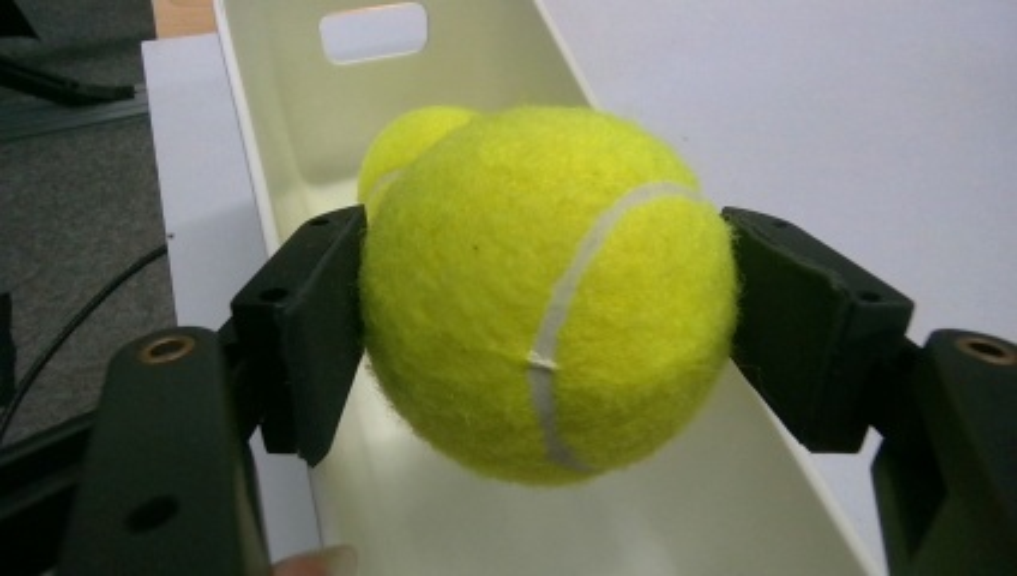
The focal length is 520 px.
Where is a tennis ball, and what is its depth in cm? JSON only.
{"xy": [548, 289], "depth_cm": 7.5}
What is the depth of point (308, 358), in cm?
7.7
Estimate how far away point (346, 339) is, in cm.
9.2
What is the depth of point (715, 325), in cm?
8.5
